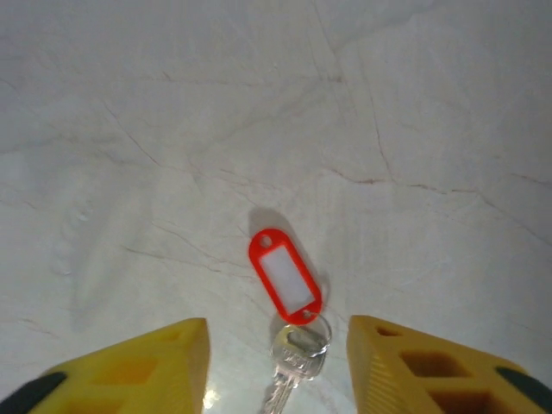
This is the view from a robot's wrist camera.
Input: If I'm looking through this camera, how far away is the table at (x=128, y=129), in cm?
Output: 19.7 centimeters
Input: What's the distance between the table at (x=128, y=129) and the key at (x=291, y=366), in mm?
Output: 156 millimeters
